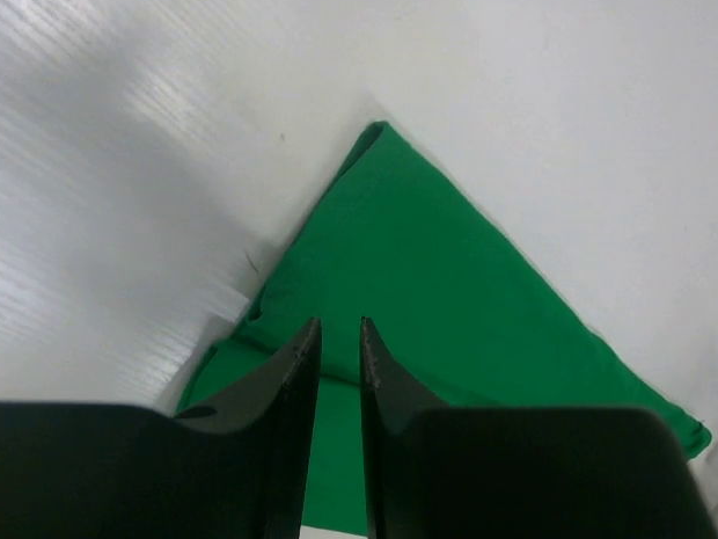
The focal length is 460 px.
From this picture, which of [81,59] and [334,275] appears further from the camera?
[334,275]

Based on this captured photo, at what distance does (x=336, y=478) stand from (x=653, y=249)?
31.1cm

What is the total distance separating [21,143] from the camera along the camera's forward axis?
0.515ft

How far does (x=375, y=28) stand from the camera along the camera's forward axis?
20.1cm

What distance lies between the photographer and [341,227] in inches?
8.88

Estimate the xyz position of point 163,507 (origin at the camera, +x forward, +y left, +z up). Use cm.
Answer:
(3.8, 1.7, -2.0)

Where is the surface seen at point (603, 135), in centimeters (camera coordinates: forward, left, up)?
(29.6, -16.0, 8.8)

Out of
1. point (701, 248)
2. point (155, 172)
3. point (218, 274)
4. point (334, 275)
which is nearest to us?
point (155, 172)

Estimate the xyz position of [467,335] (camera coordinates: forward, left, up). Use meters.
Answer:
(0.295, -0.070, -0.043)

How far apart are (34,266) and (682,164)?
42.3cm

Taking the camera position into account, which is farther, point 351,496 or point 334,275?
point 351,496

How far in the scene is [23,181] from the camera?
0.528 ft

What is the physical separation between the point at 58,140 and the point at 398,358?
0.658 feet

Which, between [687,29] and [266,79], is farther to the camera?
[687,29]

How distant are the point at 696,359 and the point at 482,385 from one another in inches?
13.16

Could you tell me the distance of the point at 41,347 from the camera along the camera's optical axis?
182 mm

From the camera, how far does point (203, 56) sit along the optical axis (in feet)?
0.571

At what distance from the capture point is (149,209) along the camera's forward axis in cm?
18.4

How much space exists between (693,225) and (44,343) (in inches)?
18.57

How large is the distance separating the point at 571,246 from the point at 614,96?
10.0 cm

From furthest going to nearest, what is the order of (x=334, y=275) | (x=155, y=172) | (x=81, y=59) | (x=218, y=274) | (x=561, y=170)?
(x=561, y=170) > (x=334, y=275) > (x=218, y=274) > (x=155, y=172) > (x=81, y=59)

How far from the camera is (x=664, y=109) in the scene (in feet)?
1.039

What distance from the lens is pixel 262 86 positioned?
18.8 cm
